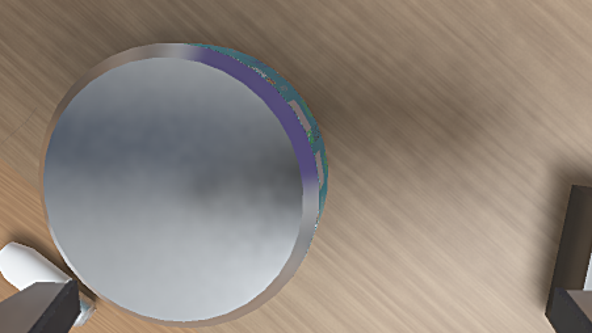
The distance from the camera to the can @ column 183, row 182 is 6.5 inches.
Looking at the plug @ column 37, row 268 and the surface at column 250, row 72, the one further back is the plug @ column 37, row 268.
The estimated depth of the surface at column 469, row 193 from the camera is 7.4 inches.
The camera is separated from the surface at column 578, row 195 by 6.9 inches.
The range from the camera to the surface at column 483, row 0 is 6.9 inches.
Looking at the surface at column 1, row 215 and the surface at column 193, row 165, the camera sits closer to the surface at column 193, row 165.
The photo places the surface at column 263, row 12 at a depth of 7.4 inches.
